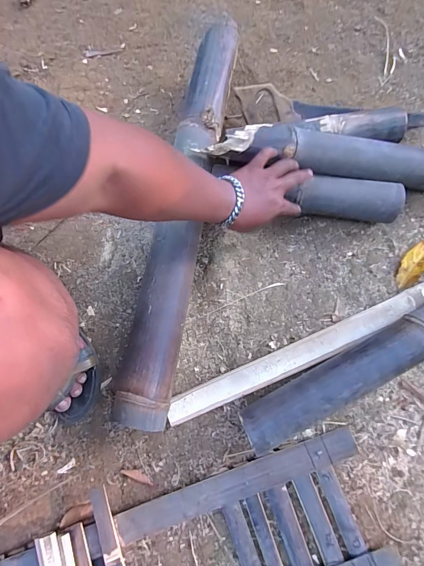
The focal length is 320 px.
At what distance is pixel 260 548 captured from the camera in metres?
0.509

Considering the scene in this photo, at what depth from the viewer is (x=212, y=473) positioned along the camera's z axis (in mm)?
538

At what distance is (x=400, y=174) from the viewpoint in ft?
1.858

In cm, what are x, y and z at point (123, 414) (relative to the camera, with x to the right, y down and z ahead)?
(-13.2, 18.8, 46.4)

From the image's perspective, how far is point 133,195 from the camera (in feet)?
0.970

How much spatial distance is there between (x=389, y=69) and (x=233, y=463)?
2.750ft

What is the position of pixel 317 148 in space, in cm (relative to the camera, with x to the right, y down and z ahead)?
(16.8, -22.3, 53.6)

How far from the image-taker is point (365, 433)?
556 millimetres

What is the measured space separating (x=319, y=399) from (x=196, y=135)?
0.475 meters

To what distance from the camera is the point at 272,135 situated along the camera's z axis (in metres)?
0.521

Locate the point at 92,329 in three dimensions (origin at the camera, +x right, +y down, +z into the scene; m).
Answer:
(-0.220, 0.081, 0.570)

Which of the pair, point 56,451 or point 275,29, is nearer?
point 56,451

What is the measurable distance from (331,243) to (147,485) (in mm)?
532

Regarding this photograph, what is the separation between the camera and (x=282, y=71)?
0.710 meters

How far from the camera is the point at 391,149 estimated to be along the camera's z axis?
0.547m

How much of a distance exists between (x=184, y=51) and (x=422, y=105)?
0.519m

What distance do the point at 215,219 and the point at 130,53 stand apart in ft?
1.788

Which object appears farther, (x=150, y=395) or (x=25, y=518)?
(x=25, y=518)

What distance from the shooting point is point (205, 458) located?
1.802ft

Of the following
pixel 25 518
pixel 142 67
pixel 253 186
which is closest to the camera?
pixel 253 186

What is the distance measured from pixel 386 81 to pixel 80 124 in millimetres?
729

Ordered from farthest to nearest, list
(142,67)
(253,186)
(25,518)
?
(142,67) > (25,518) > (253,186)

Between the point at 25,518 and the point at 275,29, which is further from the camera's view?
the point at 275,29
